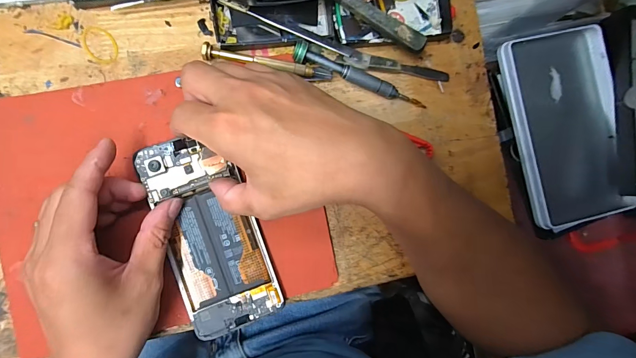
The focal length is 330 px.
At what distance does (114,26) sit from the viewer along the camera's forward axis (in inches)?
10.33

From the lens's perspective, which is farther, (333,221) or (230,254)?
(333,221)

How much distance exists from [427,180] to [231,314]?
0.182 m

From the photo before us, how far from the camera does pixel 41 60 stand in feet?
0.829

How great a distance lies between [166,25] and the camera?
0.269 m

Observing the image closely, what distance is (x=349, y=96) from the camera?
0.964ft

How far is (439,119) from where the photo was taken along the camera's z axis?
308 millimetres

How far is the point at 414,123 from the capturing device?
304mm

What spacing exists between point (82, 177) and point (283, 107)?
0.134 metres

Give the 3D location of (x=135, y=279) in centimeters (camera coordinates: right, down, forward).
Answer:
(-12.2, 6.7, 21.3)

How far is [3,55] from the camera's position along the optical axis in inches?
9.77

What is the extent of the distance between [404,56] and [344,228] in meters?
0.165

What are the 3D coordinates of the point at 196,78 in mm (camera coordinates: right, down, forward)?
(-80, -66, 212)

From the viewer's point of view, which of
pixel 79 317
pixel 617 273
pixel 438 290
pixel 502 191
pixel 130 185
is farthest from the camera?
pixel 617 273

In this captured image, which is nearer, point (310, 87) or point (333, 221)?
point (310, 87)

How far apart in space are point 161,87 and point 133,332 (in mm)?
184

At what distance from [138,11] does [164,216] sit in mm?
172

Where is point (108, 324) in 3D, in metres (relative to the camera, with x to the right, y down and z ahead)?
(-0.130, 0.090, 0.196)

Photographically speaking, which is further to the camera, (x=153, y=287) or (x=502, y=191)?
(x=502, y=191)

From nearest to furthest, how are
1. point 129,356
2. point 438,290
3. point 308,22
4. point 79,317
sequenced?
point 79,317, point 129,356, point 438,290, point 308,22

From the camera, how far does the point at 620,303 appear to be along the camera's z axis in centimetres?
36.3

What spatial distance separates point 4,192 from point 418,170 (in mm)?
306

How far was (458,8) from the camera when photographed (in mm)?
311
